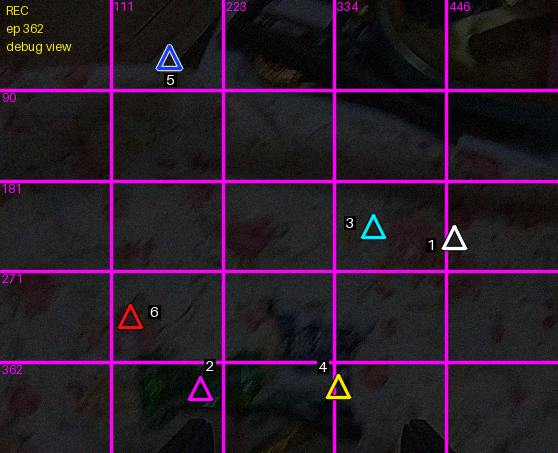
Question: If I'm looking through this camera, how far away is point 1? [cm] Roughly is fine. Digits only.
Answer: 28

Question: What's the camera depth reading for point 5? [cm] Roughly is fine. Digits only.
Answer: 27

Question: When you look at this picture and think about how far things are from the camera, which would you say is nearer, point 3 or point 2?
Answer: point 2

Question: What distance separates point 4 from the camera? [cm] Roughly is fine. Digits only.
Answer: 23

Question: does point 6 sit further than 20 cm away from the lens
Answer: Yes.

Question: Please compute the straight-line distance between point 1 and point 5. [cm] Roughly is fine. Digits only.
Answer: 18

